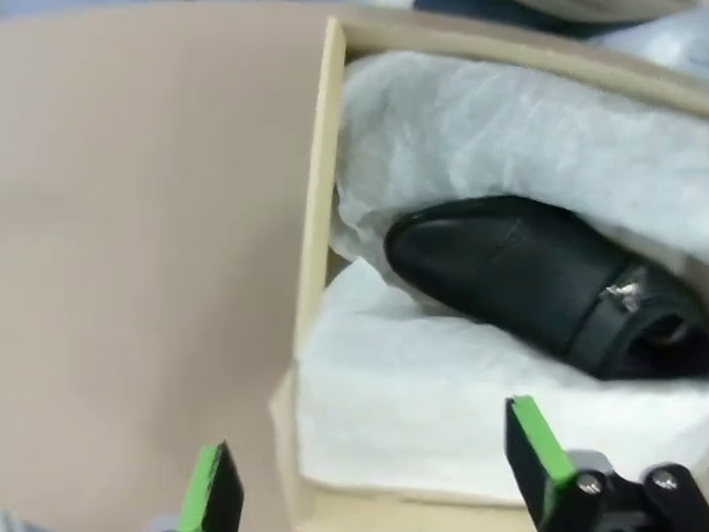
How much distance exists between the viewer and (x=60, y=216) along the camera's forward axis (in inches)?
16.93

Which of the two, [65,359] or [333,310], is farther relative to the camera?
[65,359]

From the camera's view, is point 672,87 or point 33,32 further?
point 33,32

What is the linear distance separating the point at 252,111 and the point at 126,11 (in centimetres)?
16.7

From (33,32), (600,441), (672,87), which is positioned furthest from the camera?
(33,32)

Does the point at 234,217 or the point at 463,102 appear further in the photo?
the point at 234,217

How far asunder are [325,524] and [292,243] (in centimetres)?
26.1

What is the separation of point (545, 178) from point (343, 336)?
0.544 ft

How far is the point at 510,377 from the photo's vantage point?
0.995 ft

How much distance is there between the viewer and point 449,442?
0.350 metres

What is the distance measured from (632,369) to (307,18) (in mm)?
373

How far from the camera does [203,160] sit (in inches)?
16.26

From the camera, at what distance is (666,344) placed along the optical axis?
323 millimetres

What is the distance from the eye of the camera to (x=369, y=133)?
343 mm

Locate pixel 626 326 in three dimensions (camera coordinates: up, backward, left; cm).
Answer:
(-3.9, -29.7, -18.0)

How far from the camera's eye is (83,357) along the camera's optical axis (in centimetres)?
45.1

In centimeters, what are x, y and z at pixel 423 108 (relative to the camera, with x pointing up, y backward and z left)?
(10.5, -32.3, -4.7)

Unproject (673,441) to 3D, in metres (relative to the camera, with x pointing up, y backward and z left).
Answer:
(-0.137, -0.325, -0.254)

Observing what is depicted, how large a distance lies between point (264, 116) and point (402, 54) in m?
0.140

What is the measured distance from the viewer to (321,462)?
1.250ft

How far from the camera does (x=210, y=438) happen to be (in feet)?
1.488

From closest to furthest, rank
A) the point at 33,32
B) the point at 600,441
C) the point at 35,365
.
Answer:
the point at 600,441
the point at 33,32
the point at 35,365

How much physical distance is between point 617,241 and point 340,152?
21.3cm
